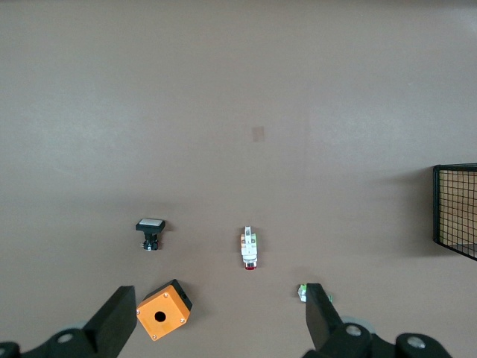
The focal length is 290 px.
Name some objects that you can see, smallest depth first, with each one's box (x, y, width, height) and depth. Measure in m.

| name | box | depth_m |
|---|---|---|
| orange box | [136, 279, 56, 62] | 0.539 |
| black wire basket | [434, 163, 43, 97] | 0.542 |

